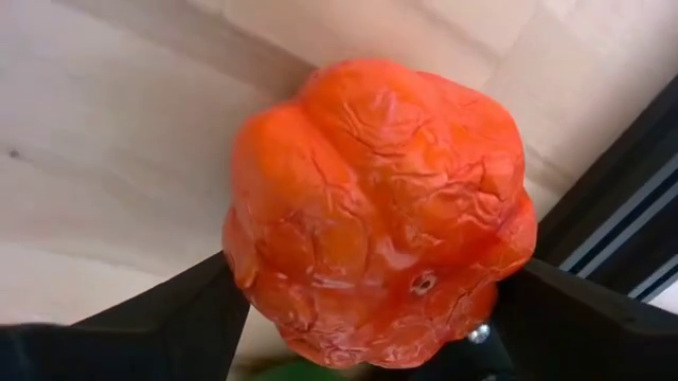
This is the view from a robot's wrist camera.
pixel <328, 41> z distance from camera = 102 millimetres
pixel <313, 78> camera range = 80 millimetres
more distant: pixel <270, 188> or pixel <239, 111> = Pixel <239, 111>
distance from camera to pixel <667, 158> = 130 millimetres
which nearer pixel <25, 354> vs pixel <57, 257> = Pixel <25, 354>
